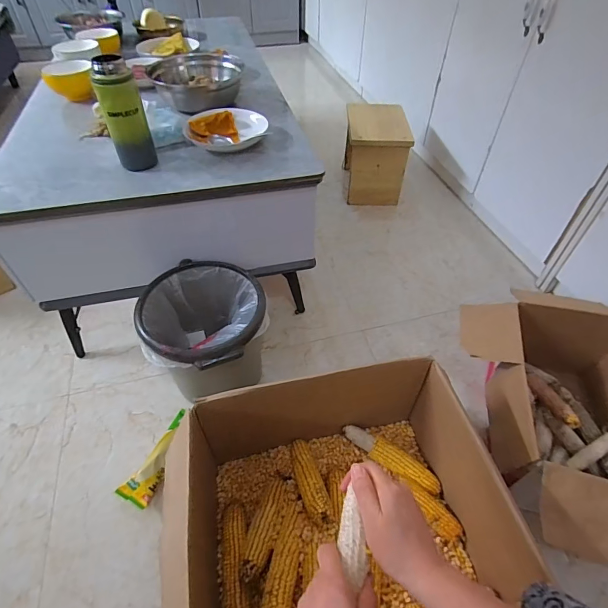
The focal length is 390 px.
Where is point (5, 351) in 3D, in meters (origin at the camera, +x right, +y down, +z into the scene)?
(-0.847, 0.136, 1.099)

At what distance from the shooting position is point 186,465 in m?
0.606

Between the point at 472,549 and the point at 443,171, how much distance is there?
1.391 m

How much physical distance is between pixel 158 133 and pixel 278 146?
26.8 cm

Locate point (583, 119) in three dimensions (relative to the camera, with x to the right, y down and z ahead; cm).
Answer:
(72.7, -48.0, 100.7)

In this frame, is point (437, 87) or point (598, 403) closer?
point (598, 403)

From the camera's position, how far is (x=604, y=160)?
97.2 centimetres

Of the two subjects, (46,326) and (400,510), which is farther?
(46,326)

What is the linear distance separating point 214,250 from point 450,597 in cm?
92.7

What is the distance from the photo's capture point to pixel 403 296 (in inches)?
45.66

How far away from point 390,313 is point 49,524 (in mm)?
948

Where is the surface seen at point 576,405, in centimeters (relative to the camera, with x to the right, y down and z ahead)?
(63.0, 23.3, 89.4)

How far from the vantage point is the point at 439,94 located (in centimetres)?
153.1

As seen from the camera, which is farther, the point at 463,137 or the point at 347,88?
the point at 347,88

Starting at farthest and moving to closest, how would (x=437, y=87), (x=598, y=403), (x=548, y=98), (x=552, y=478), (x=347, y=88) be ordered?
(x=347, y=88) → (x=437, y=87) → (x=548, y=98) → (x=598, y=403) → (x=552, y=478)

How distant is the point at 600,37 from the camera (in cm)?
91.9

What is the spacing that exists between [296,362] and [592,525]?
678 mm

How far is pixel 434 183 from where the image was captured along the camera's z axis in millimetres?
1654

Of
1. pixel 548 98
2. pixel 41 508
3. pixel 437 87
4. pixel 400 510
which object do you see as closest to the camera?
pixel 400 510

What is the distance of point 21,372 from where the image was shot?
1.050 meters

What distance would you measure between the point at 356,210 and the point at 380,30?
3.186 ft

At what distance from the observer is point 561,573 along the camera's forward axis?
741 mm

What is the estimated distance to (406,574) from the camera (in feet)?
1.132
